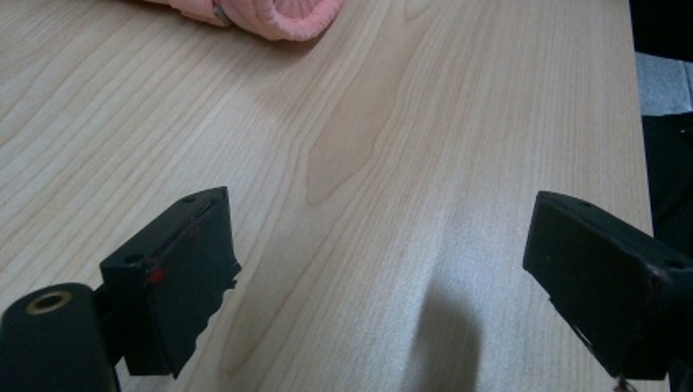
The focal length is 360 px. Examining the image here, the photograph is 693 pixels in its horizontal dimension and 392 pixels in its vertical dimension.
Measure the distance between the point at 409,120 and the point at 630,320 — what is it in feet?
0.36

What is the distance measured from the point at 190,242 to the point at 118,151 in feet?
0.26

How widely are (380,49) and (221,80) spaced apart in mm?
79

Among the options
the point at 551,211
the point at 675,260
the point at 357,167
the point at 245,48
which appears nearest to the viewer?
the point at 675,260

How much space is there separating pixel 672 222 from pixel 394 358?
0.17 m

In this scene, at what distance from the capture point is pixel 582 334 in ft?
0.25

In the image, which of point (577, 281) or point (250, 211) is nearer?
point (577, 281)

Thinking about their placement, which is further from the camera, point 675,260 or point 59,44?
point 59,44

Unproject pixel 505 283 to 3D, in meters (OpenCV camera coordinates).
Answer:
(0.054, 0.029, 0.120)

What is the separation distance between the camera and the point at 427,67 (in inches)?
6.86

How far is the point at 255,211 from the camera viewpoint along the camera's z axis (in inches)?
4.82

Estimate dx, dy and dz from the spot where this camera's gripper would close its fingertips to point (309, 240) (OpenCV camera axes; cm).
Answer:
(-2.2, 0.7, 0.6)

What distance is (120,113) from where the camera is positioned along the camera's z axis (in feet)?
0.45

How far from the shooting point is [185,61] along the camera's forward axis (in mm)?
157

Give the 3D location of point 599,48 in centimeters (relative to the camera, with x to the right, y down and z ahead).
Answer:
(14.5, -8.5, 20.2)

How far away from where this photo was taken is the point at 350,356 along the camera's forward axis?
10.2 centimetres

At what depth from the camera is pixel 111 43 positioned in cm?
15.8

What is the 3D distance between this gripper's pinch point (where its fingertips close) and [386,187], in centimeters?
2.4

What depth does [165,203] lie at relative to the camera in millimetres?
120

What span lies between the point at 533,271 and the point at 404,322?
0.131ft

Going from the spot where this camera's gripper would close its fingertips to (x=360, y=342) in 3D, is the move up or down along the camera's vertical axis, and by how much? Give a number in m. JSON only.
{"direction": "down", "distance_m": 0.036}

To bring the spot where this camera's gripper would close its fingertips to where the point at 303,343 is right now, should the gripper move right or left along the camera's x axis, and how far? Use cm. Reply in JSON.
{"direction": "left", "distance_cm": 2.2}

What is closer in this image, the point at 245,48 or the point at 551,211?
the point at 551,211

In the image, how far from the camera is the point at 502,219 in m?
0.13

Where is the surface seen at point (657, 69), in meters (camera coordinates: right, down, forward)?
(1.062, -0.434, 1.202)

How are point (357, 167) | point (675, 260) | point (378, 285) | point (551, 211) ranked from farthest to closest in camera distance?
point (357, 167), point (378, 285), point (551, 211), point (675, 260)

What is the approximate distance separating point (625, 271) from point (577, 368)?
62mm
